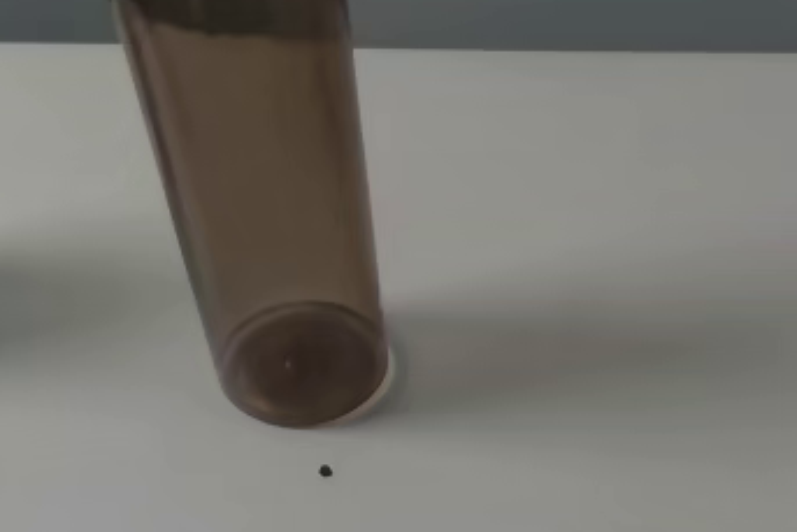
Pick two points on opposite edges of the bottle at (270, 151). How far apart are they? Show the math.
True size ≈ 5.9 cm
Endpoints: (159, 165), (362, 141)
Size in pixels = √((362 − 159)² + (165 − 141)²) = 204 px
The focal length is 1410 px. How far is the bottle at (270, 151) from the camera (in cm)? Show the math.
Distance from the camera = focal length × true size ÷ size in pixels = 1410 × 5.9 ÷ 204 = 40.8 cm
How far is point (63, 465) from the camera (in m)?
0.484
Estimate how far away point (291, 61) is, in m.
0.386
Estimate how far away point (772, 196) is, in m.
0.594
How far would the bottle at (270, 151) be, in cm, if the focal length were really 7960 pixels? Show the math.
Distance from the camera = focal length × true size ÷ size in pixels = 7960 × 5.9 ÷ 204 = 230.2 cm
